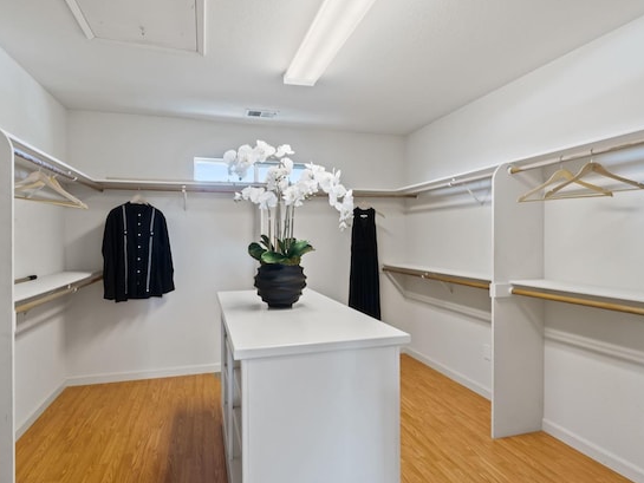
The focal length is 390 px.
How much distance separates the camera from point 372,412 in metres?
1.44

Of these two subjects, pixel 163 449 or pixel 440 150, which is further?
pixel 440 150

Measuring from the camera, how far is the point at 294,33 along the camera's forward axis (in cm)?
221

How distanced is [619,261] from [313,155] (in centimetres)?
287

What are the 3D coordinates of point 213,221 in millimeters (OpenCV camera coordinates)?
(-1093, -202, 3849)

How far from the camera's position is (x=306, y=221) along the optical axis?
4141 mm

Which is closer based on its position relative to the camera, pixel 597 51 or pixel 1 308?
pixel 1 308

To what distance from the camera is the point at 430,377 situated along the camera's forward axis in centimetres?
369

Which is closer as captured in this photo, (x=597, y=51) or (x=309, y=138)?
(x=597, y=51)

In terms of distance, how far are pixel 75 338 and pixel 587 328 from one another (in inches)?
160

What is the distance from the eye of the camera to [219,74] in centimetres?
277

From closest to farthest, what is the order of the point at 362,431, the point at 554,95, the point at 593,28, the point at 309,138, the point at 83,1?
the point at 362,431 → the point at 83,1 → the point at 593,28 → the point at 554,95 → the point at 309,138

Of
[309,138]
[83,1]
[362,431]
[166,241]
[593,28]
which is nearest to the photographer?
[362,431]

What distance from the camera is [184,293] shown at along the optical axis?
12.4 feet

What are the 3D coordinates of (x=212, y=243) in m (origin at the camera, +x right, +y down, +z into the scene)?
(-1.10, 0.02, 3.84)

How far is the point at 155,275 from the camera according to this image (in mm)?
3449

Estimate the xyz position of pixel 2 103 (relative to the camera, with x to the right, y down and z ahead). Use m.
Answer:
(-1.98, -0.86, 2.36)

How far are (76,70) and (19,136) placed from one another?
588 millimetres

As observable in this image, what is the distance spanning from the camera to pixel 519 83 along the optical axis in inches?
113

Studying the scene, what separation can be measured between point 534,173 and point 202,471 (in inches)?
109

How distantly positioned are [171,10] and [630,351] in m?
3.03

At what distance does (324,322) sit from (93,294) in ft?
9.34

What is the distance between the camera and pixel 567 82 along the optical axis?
8.13 feet
